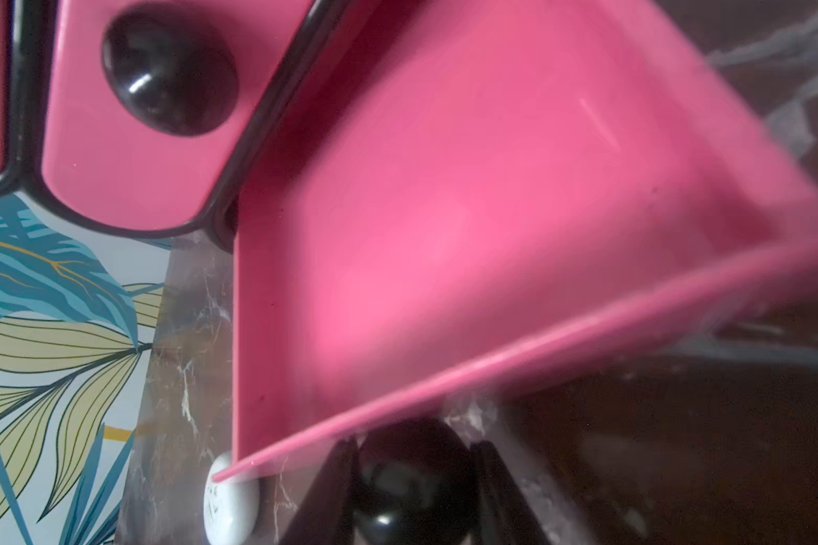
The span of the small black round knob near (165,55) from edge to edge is 3 centimeters.
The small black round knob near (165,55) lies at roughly 9 centimeters from the camera.
